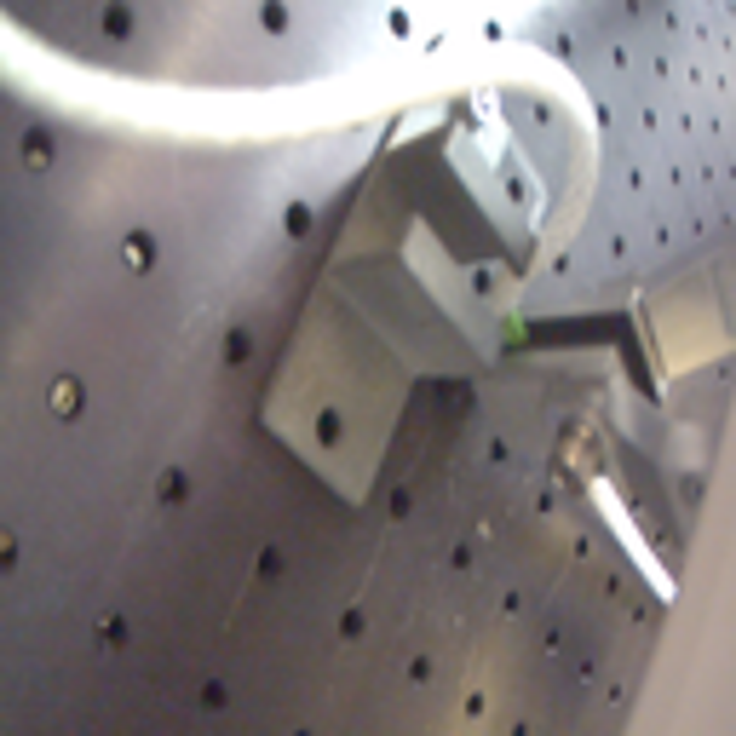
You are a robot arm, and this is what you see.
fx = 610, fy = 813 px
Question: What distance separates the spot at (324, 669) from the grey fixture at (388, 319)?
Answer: 61 mm

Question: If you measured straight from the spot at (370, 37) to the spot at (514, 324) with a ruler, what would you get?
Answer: 61 mm

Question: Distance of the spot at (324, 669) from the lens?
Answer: 132 mm

